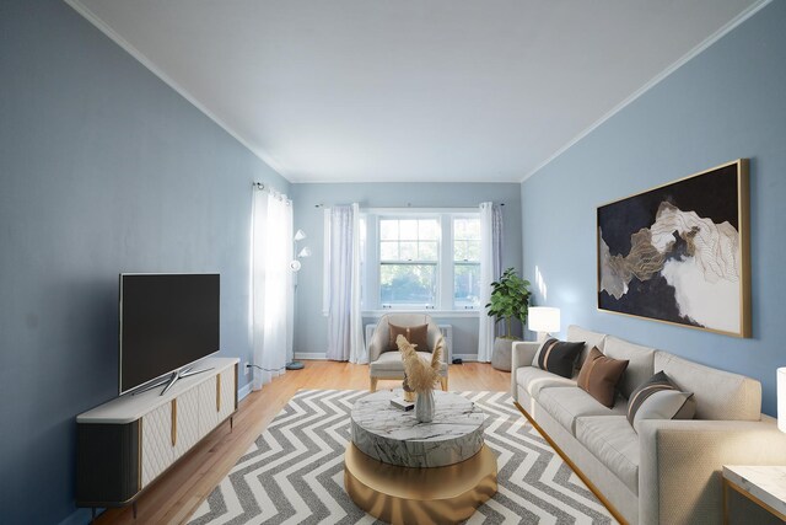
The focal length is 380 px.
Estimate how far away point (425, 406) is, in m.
2.502
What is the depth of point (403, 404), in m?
2.732
